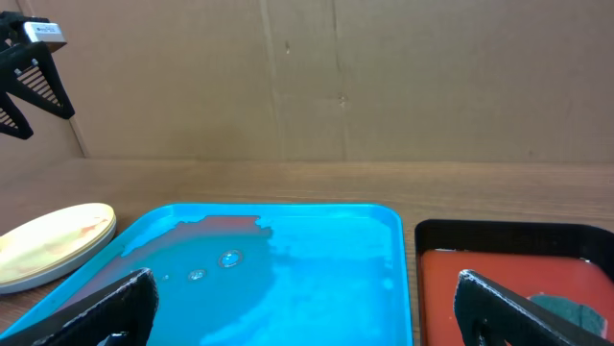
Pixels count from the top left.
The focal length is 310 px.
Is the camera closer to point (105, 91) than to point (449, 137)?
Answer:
No
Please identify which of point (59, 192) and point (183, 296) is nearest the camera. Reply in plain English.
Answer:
Point (183, 296) is nearer.
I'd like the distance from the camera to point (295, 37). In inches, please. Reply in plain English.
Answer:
23.3 inches, roughly.
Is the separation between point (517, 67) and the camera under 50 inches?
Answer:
Yes
